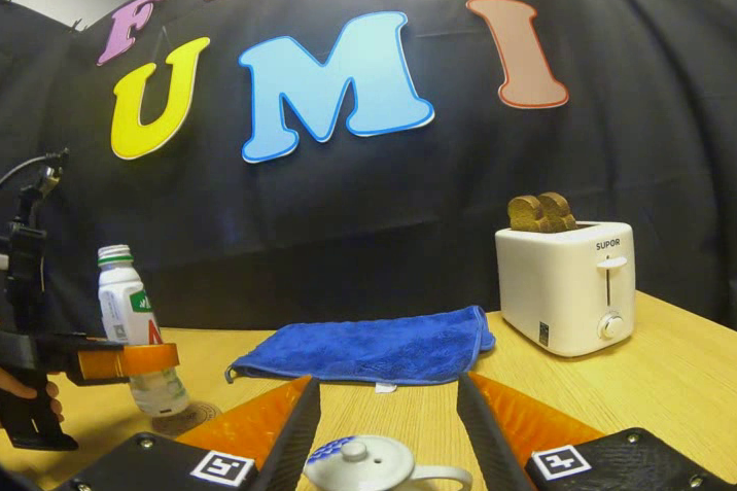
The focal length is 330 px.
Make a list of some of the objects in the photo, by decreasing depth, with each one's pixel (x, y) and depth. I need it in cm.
yellow letter U: [131, 139]; 60.9 cm
blue letter M: [367, 55]; 55.8 cm
blue towel: [434, 348]; 37.1 cm
white toaster: [571, 292]; 30.5 cm

